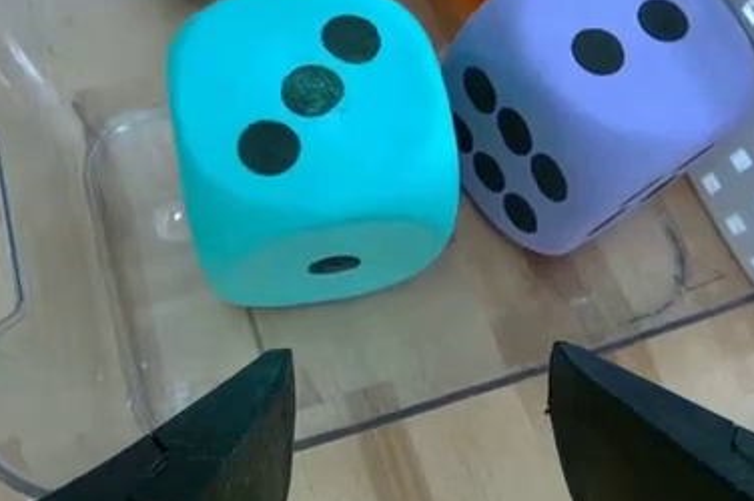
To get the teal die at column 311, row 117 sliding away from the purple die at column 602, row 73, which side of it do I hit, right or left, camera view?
right
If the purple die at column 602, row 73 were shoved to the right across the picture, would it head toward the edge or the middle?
the edge
